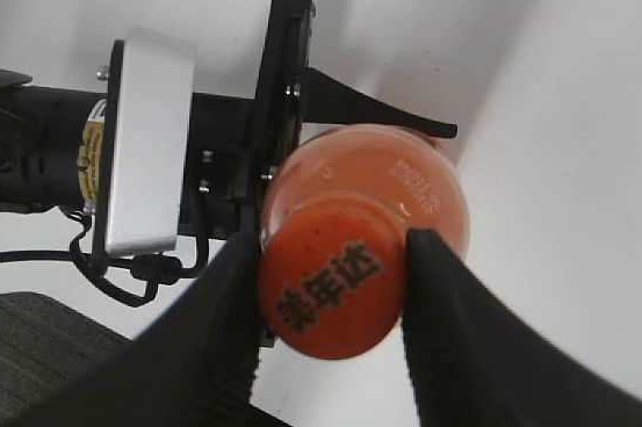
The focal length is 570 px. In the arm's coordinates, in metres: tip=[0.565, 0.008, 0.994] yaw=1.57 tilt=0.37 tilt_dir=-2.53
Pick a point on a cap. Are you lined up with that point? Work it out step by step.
Cap: at (332, 292)
Where the gripper would land: (335, 274)
Gap right in the image ≈ 0.001 m
Gap up in the image ≈ 0.001 m
Image right, in the arm's axes = (cos(yaw), sin(yaw)) = (cos(1.57), sin(1.57)) = (0.001, 1.000)
Image up, in the arm's axes = (-sin(yaw), cos(yaw)) = (-1.000, 0.001)
Move = gap right × image right + gap up × image up = 0.001 × (0.001, 1.000) + 0.001 × (-1.000, 0.001) = (-0.001, 0.001) m
Target = tip + move = (0.565, 0.008) + (-0.001, 0.001) = (0.564, 0.009) m
Distance to move = √((-0.001)² + 0.001²) = 0.001 m
Lined up (within 0.02 m)? 0.001 < 0.02, so yes
